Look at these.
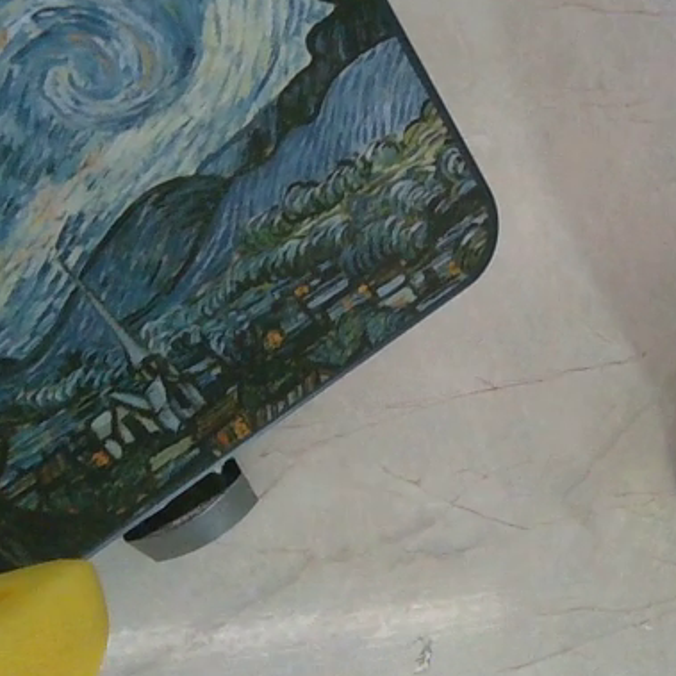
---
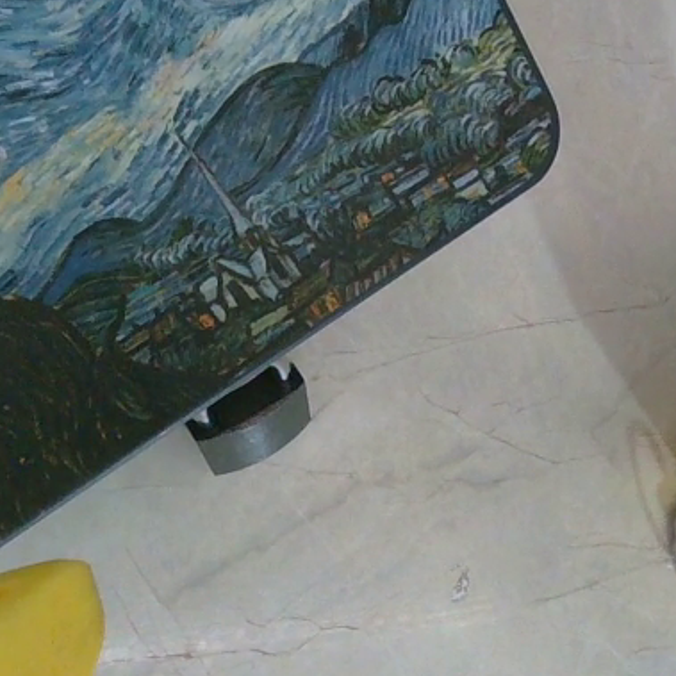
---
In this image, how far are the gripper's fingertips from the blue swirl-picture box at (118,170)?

~0.086 meters.

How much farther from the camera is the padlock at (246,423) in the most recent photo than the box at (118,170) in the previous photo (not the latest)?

0.061 meters.

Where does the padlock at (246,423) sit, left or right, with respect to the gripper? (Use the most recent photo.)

Left.

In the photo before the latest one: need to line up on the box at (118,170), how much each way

0.049 meters to the left, 0.046 meters up.

